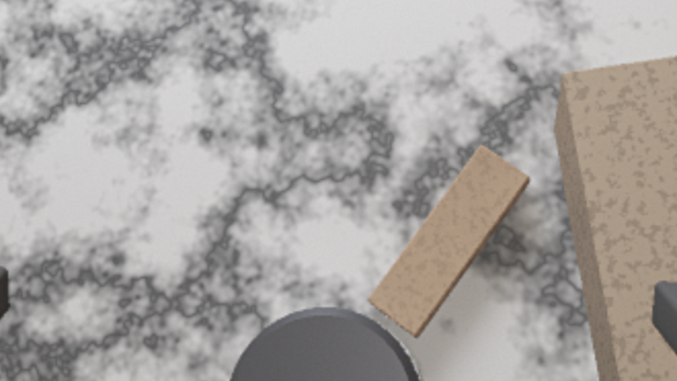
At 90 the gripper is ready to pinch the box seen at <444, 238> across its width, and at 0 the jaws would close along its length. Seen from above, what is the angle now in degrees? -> 54°
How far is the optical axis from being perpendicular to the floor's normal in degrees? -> 74°
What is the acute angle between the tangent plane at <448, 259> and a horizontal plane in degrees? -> 0°
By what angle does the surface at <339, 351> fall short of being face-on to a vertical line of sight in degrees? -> 0°
